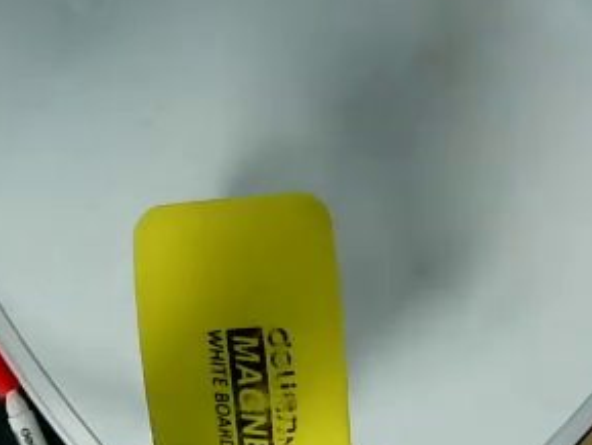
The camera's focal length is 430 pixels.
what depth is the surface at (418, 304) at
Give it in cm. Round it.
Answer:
approx. 19cm
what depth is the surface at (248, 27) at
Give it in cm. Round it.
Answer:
approx. 20cm
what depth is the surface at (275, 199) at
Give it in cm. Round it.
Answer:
approx. 10cm
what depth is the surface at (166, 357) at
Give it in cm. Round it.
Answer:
approx. 9cm
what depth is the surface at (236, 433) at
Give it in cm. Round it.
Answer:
approx. 9cm
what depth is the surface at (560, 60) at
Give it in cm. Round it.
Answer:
approx. 20cm
